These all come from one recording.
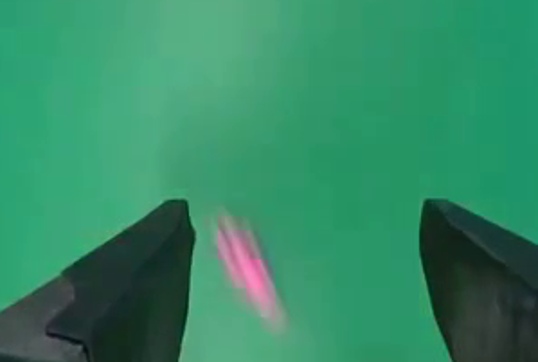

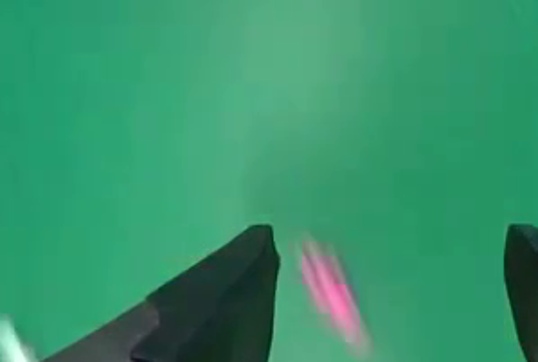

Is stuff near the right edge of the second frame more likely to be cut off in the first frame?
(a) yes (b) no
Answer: b
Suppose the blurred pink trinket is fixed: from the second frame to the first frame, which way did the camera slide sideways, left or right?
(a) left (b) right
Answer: b
